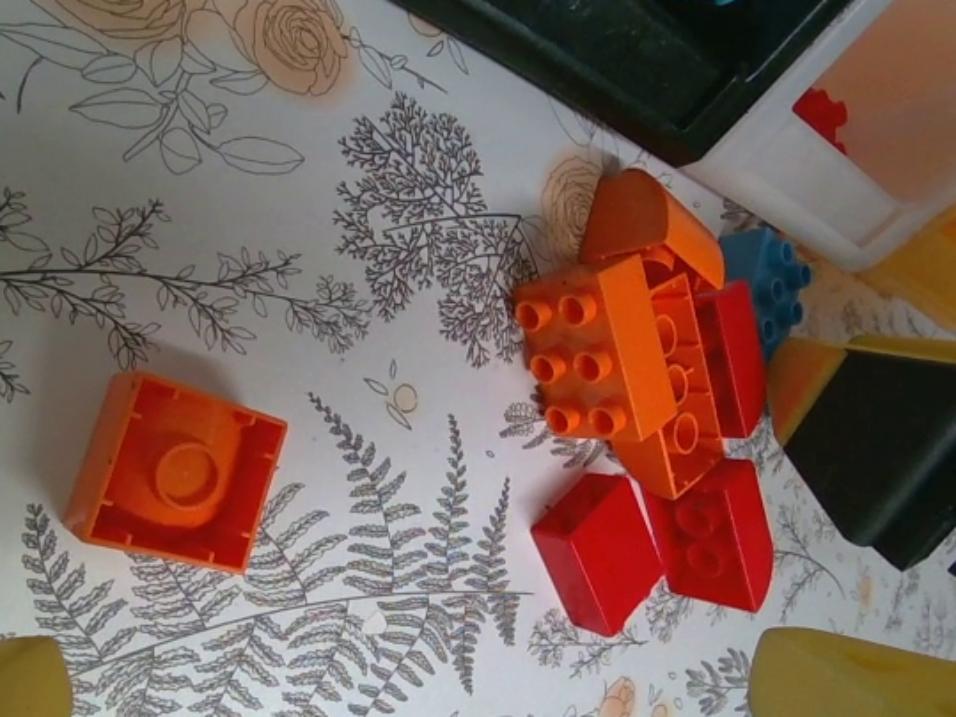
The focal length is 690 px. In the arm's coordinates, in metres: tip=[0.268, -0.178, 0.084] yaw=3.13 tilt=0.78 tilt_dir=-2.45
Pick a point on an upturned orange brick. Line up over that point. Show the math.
Upturned orange brick: at (178, 472)
Spot straight below the gripper: (212, 576)
Error right in the image ≈ -0.012 m
Error up in the image ≈ 0.024 m
Image right, in the arm's axes = (cos(yaw), sin(yaw)) = (cos(3.13), sin(3.13)) = (-1.000, 0.012)
Image up, in the arm's axes = (-sin(yaw), cos(yaw)) = (-0.012, -1.000)
Move = error right × image right + error up × image up = -0.012 × (-1.000, 0.012) + 0.024 × (-0.012, -1.000) = (0.012, -0.024) m
Goal = tip + move = (0.268, -0.178) + (0.012, -0.024) = (0.280, -0.202) m
Length of the move = √(0.012² + (-0.024)²) = 0.027 m
Lined up before moving (within 0.02 m)? 0.027 ≥ 0.02, so no
